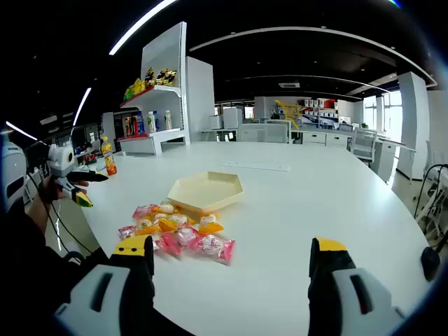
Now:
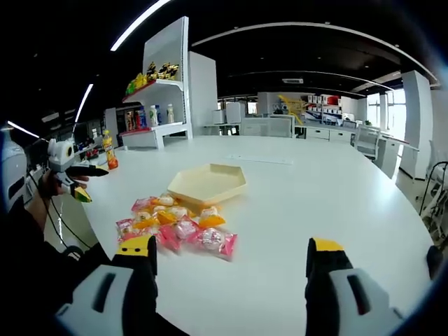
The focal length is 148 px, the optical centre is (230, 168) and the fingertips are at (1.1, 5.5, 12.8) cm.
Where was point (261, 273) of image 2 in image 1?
[259, 276]
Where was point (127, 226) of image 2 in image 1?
[129, 233]
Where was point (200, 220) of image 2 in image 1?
[200, 227]
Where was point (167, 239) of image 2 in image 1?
[169, 245]
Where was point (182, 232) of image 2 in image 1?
[183, 239]
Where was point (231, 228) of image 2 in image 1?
[229, 234]
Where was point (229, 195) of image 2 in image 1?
[227, 203]
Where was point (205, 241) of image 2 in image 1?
[205, 247]
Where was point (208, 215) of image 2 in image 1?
[207, 223]
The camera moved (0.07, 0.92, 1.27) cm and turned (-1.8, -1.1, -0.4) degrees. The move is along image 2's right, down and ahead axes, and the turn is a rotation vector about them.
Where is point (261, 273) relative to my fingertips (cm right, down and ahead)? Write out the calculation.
In image 1: (259, 276)
Lens distortion: too large to triangulate
Estimated depth ≈ 16.1 cm
Right of the camera ≈ 4.2 cm
Down from the camera ≈ 14.4 cm
Offset = (right, down, depth) - fingertips = (4.2, 14.4, 16.1) - (1.1, 5.5, 12.8) = (3.1, 8.9, 3.3) cm
If I closed now, would that point be between the fingertips? no
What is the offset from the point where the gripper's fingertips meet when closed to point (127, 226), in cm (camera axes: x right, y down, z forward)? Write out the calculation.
In image 1: (129, 233)
Lens distortion: too large to triangulate
Estimated depth ≈ 22.0 cm
Right of the camera ≈ -20.3 cm
Down from the camera ≈ 11.4 cm
Offset = (right, down, depth) - fingertips = (-20.3, 11.4, 22.0) - (1.1, 5.5, 12.8) = (-21.4, 5.9, 9.2) cm
If I closed now, would that point be between the fingertips? no
